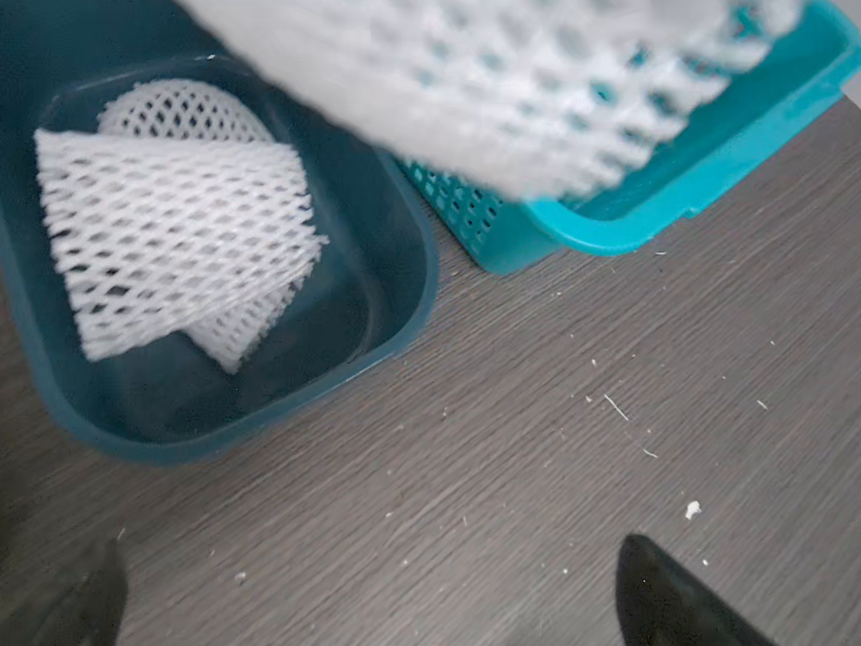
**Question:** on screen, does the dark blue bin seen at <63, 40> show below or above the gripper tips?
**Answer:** In the picture, the dark blue bin seen at <63, 40> is above the gripper tips.

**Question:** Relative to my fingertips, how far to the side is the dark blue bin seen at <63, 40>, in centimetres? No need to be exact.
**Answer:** To be in line with the dark blue bin seen at <63, 40>, the fingertips should slide 16 cm to the left.

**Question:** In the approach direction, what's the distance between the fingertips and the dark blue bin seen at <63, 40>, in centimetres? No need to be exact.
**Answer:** The gripper's remaining advance to be level with the dark blue bin seen at <63, 40> is 25 cm.

